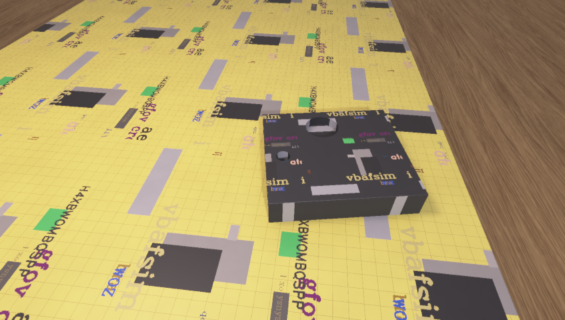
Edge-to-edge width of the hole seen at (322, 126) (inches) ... 2 inches
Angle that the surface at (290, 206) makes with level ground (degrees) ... 89°
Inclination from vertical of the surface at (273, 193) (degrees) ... 90°
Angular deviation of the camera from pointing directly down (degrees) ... 46°
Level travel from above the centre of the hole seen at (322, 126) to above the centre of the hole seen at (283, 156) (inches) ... 3 inches
